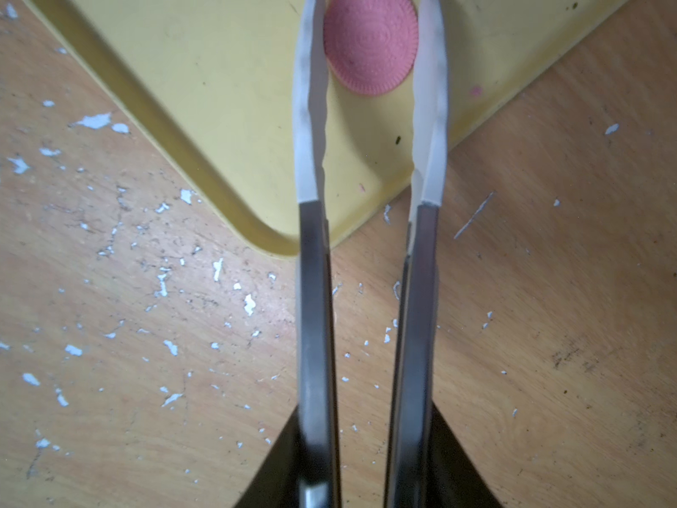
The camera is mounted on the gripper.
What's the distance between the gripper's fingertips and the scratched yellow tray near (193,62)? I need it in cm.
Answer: ~14.9 cm
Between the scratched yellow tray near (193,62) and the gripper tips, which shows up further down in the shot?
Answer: the gripper tips
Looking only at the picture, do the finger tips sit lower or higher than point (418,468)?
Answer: higher
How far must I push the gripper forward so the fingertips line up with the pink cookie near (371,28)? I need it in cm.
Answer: ~9.0 cm
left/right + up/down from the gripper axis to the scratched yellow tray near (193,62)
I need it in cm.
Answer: left by 7.3 cm; up by 10.1 cm
